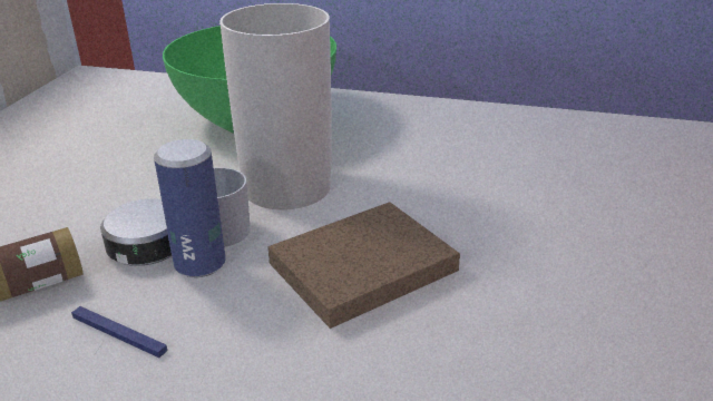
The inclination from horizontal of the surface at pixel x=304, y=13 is 90°.
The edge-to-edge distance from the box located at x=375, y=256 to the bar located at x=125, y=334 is 13.3 centimeters.
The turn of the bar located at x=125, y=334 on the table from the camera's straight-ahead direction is 60°.
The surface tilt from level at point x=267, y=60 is 90°.
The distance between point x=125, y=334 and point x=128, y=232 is 12.8 centimeters.
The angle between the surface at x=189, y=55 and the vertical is 16°.
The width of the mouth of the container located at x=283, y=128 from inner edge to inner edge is 11.2 centimeters.
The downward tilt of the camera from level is 32°.
